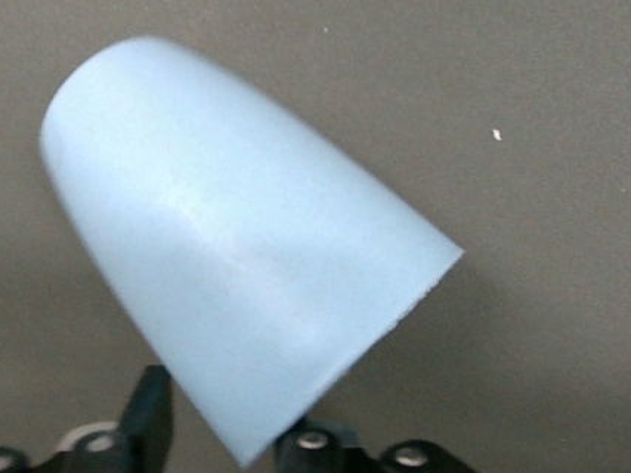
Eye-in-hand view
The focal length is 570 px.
(1) Could you tell me how far apart the spot at (x=500, y=222) and the spot at (x=107, y=31) really are in centimeters?
Solution: Roughly 14.8 centimeters in a straight line.
(2) depth of the spot at (x=145, y=325)
In centimeters, please.
Solution: The camera is 14.4 centimeters from the spot at (x=145, y=325).
(3) Is it the case that the spot at (x=551, y=155) lies farther from the camera than the spot at (x=290, y=241)?
Solution: yes
(4) Does the gap between the lens and the spot at (x=167, y=167) exceed 7.1 centimeters?
Solution: yes
